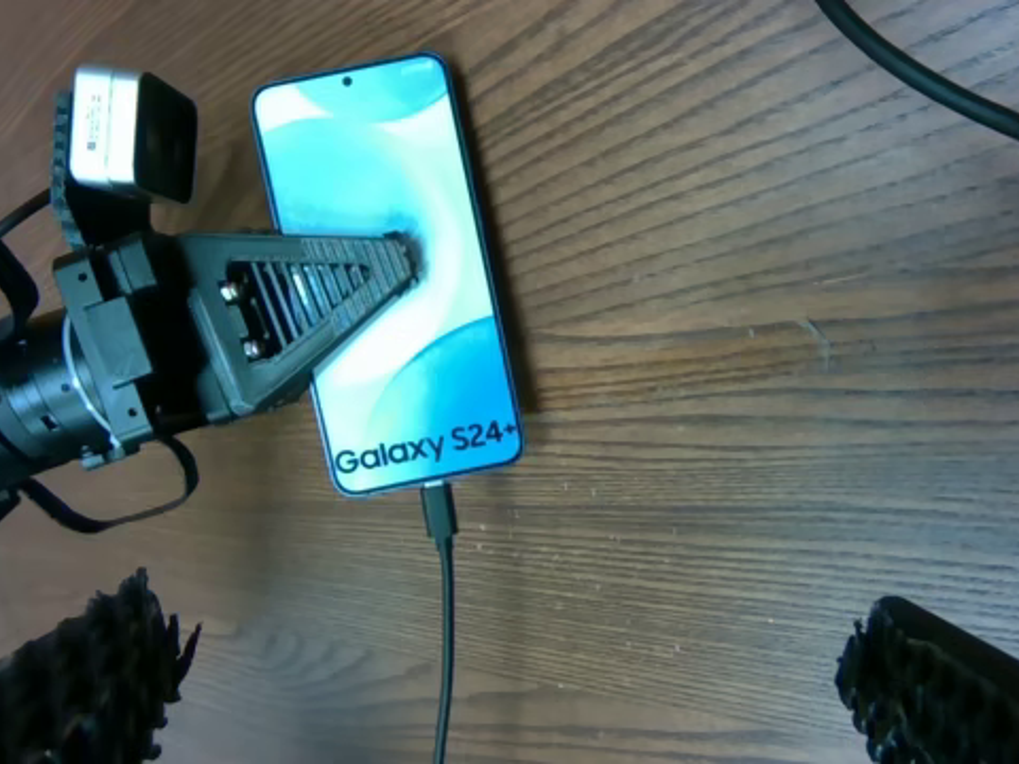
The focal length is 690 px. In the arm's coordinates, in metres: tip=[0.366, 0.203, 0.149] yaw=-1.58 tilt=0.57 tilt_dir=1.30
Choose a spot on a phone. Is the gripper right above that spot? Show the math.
Phone: pixel (364, 158)
Spot straight below the gripper: (791, 371)
Gap right in the picture ≈ -0.163 m
Gap up in the picture ≈ 0.067 m
Picture right, in the arm's axes = (cos(yaw), sin(yaw)) = (cos(-1.58), sin(-1.58)) = (-0.009, -1.000)
Picture up, in the arm's axes = (-sin(yaw), cos(yaw)) = (1.000, -0.009)
Move = gap right × picture right + gap up × picture up = -0.163 × (-0.009, -1.000) + 0.067 × (1.000, -0.009) = (0.068, 0.162) m
New position = tip + move = (0.366, 0.203) + (0.068, 0.162) = (0.434, 0.365) m
Distance to move = √(0.068² + 0.162²) = 0.176 m
Lined up (within 0.02 m)? 0.176 ≥ 0.02, so no
